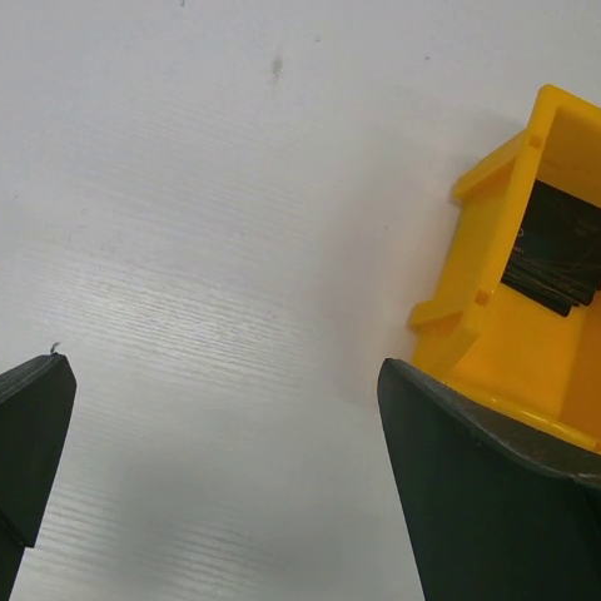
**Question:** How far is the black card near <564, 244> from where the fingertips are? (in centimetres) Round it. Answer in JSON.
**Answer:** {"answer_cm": 28}

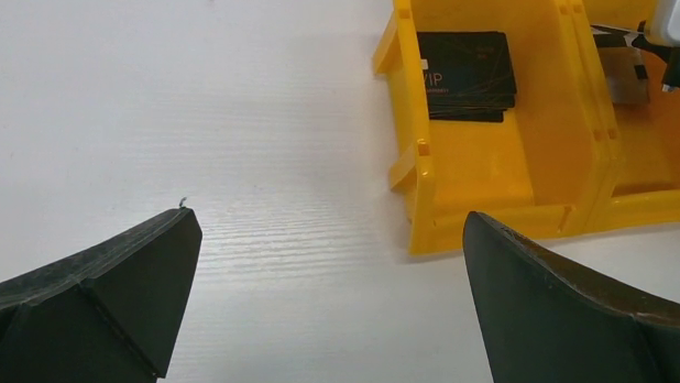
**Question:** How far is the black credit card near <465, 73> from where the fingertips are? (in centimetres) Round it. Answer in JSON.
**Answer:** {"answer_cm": 25}

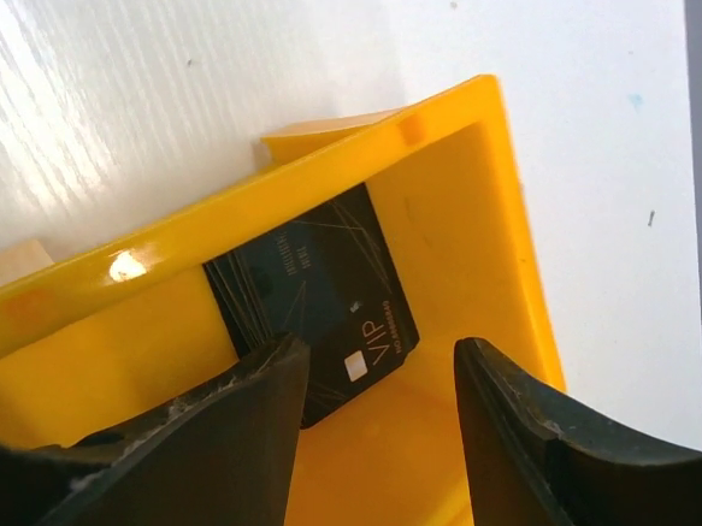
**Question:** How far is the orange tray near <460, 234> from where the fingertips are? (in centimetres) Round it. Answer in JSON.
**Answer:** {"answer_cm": 5}

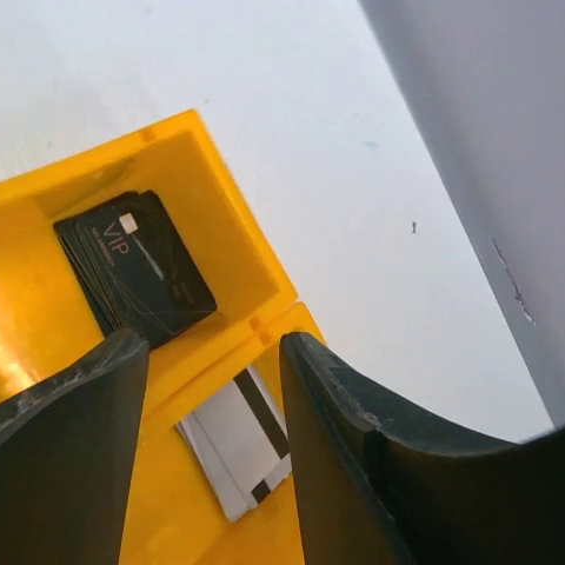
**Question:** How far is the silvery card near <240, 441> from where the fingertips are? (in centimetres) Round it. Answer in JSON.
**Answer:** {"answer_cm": 19}

